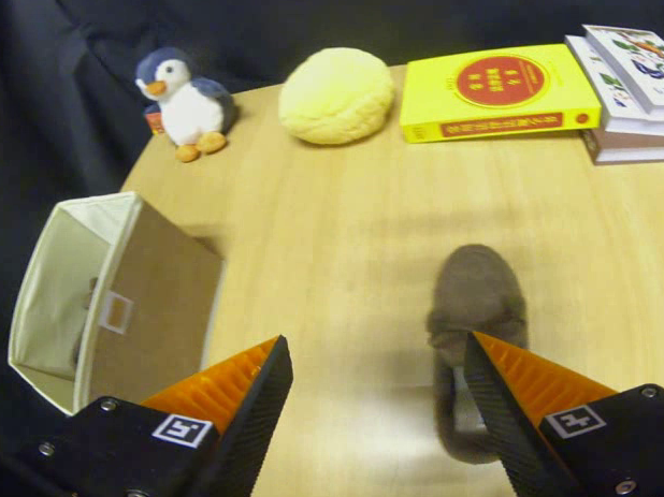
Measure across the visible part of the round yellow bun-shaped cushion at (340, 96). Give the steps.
Real size ≈ 15.3 cm
Endpoints: (280, 96), (392, 96)
Size in pixels = 392 - 280 = 112 px
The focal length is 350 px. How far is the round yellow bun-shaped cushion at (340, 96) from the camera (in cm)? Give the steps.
Depth = focal length · real size / size in pixels = 350 · 15.3 / 112 = 47.8 cm
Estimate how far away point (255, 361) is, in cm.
11.7
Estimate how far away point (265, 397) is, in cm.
10.0
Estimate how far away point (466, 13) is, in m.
0.55
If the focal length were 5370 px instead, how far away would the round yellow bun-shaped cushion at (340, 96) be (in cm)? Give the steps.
Depth = focal length · real size / size in pixels = 5370 · 15.3 / 112 = 733.6 cm
